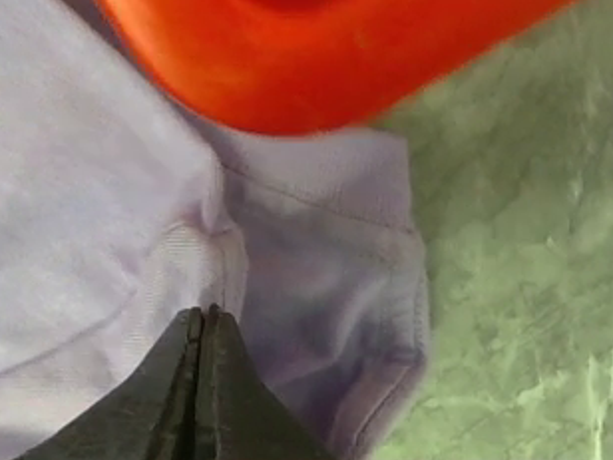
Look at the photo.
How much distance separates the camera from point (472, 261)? 17.9 cm.
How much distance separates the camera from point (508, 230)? 17.6 cm.
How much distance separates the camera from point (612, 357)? 18.7 cm.
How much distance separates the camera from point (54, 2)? 14.6 cm.
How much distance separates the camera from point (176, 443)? 8.8 cm.
